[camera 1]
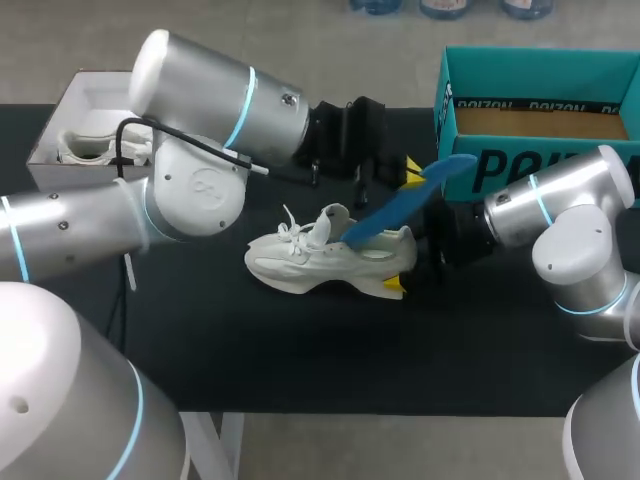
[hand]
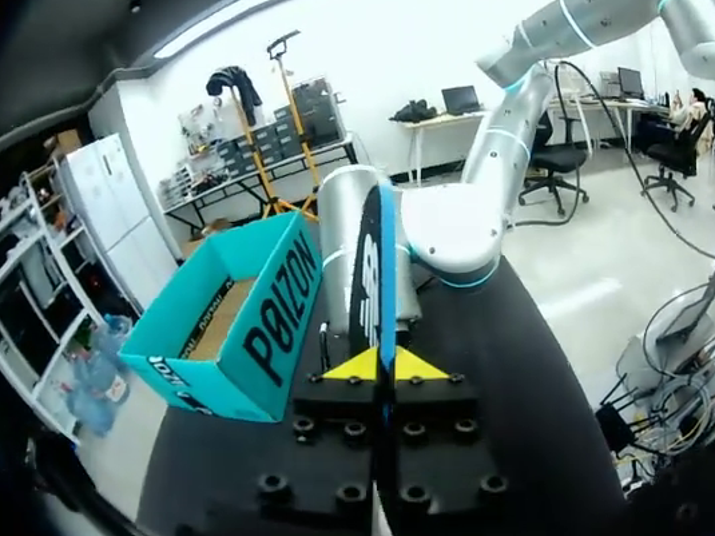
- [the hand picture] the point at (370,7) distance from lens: 1.96m
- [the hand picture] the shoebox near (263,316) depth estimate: 0.40m
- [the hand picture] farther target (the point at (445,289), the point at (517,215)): The point at (517,215)
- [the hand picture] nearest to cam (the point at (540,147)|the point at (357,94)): The point at (540,147)
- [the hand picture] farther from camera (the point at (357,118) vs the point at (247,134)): The point at (357,118)
